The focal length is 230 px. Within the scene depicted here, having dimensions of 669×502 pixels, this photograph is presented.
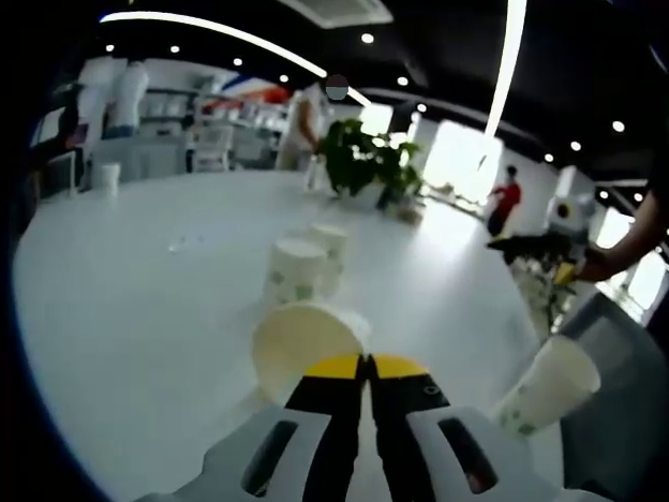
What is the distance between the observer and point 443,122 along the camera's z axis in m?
4.553

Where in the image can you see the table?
(133, 305)

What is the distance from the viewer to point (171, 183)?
1.957ft

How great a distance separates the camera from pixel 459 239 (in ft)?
2.546

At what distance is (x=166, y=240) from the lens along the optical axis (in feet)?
1.003

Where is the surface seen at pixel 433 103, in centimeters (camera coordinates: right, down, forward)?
(202.1, -320.9, 383.4)

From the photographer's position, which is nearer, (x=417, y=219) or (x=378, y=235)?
(x=378, y=235)

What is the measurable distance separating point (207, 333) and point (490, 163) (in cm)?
587.9

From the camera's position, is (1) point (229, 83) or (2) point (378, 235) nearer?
(2) point (378, 235)

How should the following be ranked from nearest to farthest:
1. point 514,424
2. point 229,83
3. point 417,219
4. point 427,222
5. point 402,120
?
1. point 514,424
2. point 417,219
3. point 427,222
4. point 402,120
5. point 229,83

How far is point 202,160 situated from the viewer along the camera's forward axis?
2.164 m

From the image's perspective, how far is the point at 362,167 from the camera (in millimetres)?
670

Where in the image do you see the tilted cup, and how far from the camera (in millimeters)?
(305, 344), 115 millimeters

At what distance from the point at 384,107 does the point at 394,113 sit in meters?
4.046

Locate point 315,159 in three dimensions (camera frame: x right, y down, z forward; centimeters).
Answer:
(-7.2, -32.3, 76.3)

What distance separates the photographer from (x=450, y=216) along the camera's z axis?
1.279 m

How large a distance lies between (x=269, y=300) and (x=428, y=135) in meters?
5.976

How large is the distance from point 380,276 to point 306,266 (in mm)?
201

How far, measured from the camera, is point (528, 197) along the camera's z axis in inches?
149.43
